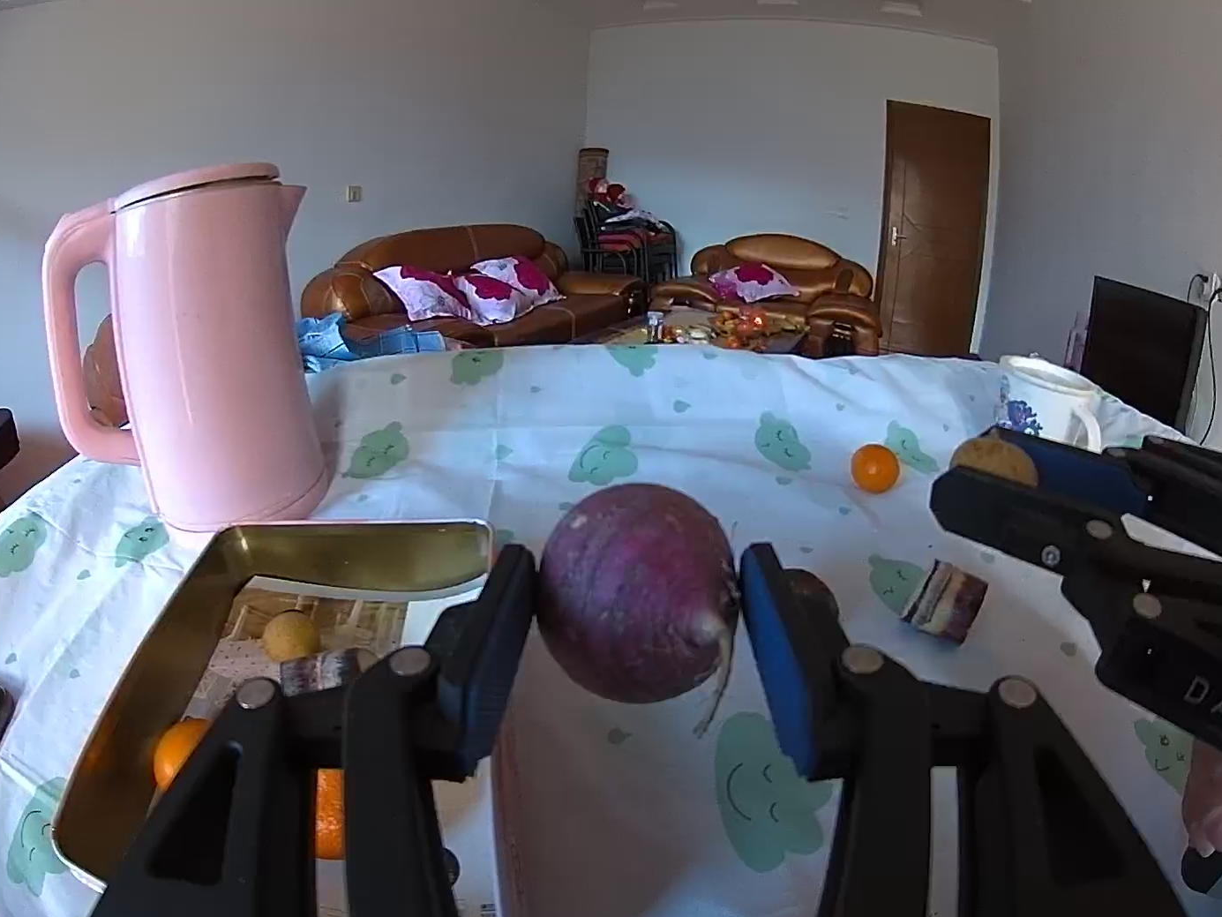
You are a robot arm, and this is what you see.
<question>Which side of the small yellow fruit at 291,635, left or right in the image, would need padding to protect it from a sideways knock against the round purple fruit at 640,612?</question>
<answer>Right</answer>
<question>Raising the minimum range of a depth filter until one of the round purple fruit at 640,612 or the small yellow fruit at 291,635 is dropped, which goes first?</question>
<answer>The round purple fruit</answer>
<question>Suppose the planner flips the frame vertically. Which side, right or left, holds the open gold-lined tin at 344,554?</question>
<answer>Left</answer>
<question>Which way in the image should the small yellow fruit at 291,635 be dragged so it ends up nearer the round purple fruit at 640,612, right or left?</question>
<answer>Right</answer>
